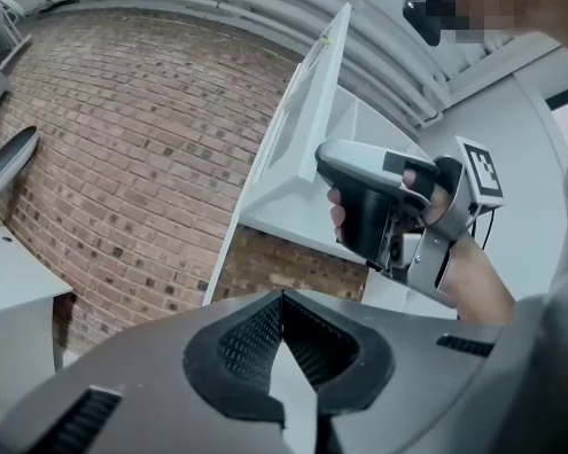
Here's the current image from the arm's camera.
what's the real distance the surface at (421, 104) to the surface at (192, 142)
(in cm) Digits only.
161.2
The surface at (189, 211) and the surface at (261, 52): how much farther off is the second one? (in cm) Digits only.
14.7
Let me know the depth of the surface at (157, 91). (in cm) Digits only.
59.3
Out of the surface at (421, 104) and the surface at (192, 142), which one is the farther away?
surface at (421, 104)
From where this photo was taken, how far away is the surface at (166, 226)? (in cm) Digits only.
62.1
What distance separates the surface at (179, 131) from the camera? (in cm) Digits only.
64.1
how far is it the surface at (189, 211) to the surface at (166, 226)
(in cm) Digits only.
11.2
